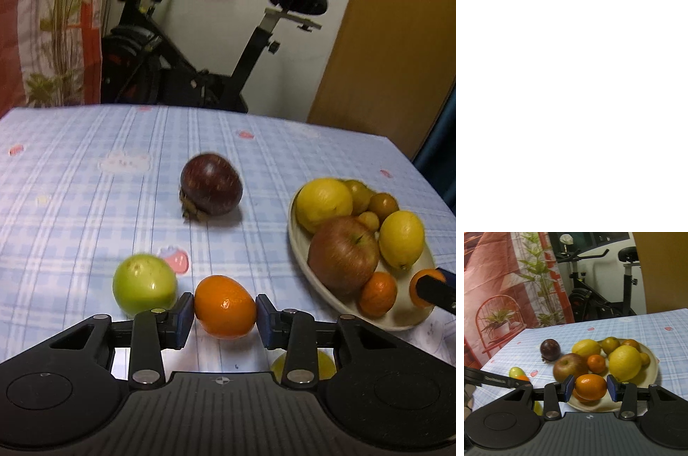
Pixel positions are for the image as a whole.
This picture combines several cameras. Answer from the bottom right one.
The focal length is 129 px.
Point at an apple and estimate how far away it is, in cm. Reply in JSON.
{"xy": [570, 367], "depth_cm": 21.3}
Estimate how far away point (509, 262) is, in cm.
71.5
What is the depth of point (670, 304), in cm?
46.5
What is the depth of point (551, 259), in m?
0.970
